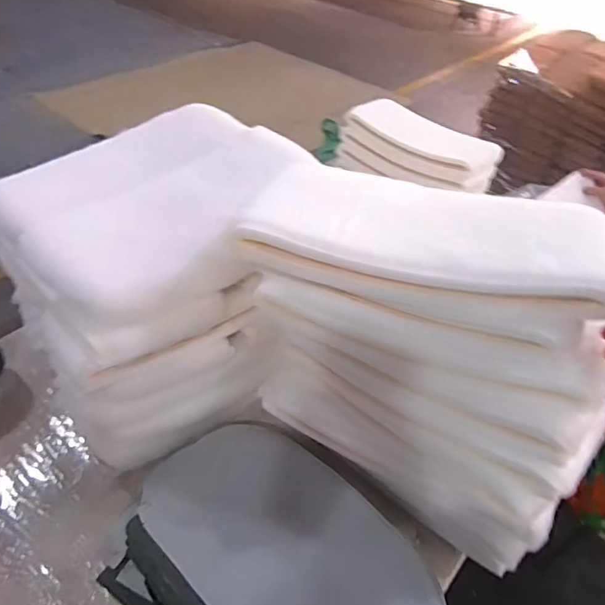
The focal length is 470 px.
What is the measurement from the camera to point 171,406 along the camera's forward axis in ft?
2.718

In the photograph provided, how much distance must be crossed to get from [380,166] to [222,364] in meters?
0.884

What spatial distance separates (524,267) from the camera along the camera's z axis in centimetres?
49.8

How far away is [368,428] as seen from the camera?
691 millimetres

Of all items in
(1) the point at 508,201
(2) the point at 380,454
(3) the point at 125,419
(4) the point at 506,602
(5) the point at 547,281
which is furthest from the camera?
(4) the point at 506,602

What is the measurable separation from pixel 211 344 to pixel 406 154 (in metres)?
0.883

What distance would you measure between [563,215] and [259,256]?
0.378 meters

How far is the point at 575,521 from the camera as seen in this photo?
1.293 meters

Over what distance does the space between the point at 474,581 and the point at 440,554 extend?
2.292 feet

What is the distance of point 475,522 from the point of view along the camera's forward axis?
23.80 inches

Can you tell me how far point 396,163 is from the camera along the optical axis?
1416 millimetres

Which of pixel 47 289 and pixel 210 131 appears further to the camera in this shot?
pixel 210 131

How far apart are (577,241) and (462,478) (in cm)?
32.7

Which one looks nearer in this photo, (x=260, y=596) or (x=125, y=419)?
(x=260, y=596)

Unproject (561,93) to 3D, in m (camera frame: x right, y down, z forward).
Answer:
(1.171, -0.936, 2.116)

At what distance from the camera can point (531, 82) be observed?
2189mm

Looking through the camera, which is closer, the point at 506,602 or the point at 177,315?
the point at 177,315

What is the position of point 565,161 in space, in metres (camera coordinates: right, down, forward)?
(1.286, -0.685, 2.258)

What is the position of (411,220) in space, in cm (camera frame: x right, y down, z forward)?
(13.4, -9.9, 58.2)

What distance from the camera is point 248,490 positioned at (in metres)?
0.721

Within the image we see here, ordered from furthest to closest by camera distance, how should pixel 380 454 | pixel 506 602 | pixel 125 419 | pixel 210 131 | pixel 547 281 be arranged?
pixel 506 602
pixel 210 131
pixel 125 419
pixel 380 454
pixel 547 281

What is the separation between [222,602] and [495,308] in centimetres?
52.5

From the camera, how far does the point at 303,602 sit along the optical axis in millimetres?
620
